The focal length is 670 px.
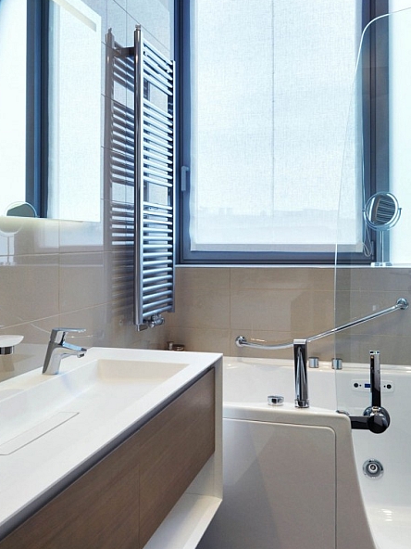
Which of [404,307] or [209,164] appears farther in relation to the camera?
[209,164]

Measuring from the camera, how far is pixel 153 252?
2.82 metres

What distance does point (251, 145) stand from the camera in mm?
3253

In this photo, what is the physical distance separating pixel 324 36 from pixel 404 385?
5.71 feet

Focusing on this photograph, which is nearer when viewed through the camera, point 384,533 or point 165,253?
point 384,533

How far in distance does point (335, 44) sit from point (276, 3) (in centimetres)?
36

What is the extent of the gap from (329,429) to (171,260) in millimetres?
1189

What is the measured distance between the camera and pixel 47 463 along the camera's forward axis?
108 cm

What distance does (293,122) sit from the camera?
3192mm

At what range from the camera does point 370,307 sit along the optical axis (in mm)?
2275

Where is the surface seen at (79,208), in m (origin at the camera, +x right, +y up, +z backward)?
(-0.41, 0.22, -2.15)

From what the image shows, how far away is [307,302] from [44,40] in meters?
1.74

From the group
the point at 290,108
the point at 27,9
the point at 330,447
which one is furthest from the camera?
the point at 290,108

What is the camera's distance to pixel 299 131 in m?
3.19

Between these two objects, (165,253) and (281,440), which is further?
(165,253)

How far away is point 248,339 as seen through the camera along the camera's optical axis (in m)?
3.14

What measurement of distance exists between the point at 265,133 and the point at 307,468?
1.66 metres

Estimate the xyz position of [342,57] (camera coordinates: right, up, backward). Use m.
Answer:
(0.64, 1.02, -3.16)

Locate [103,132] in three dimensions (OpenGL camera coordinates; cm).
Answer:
(-37, 52, -238)

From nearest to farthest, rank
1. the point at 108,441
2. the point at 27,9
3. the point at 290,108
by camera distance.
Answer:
the point at 108,441 < the point at 27,9 < the point at 290,108

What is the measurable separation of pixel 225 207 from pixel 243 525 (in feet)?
5.13

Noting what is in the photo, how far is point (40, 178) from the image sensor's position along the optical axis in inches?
74.1

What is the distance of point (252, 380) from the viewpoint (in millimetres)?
3075
